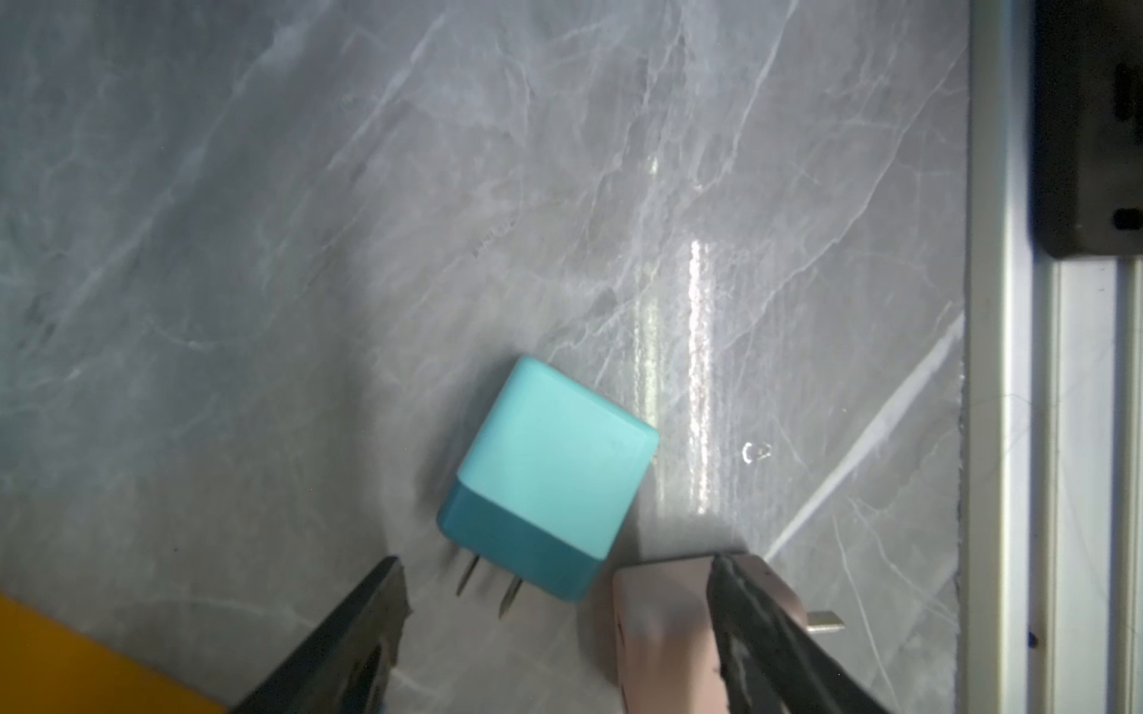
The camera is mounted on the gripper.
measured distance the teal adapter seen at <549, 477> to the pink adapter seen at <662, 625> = 45 millimeters
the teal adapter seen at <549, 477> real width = 40 millimeters
